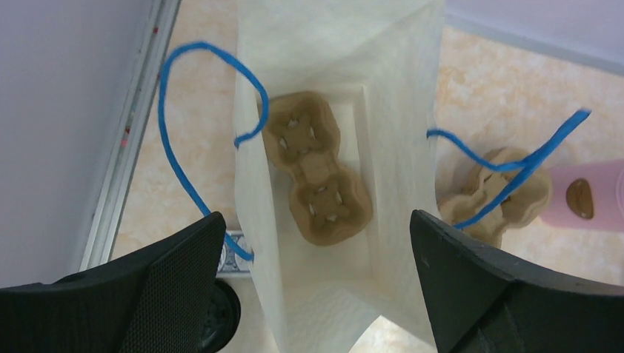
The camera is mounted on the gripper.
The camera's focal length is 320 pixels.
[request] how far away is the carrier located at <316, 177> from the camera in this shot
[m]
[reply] 0.447
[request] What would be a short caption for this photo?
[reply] Brown carrier inside a white tote bag
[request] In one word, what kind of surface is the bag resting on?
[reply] Table
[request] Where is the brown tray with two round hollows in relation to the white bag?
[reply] The brown tray is inside the white bag.
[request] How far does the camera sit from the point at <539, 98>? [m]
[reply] 0.547
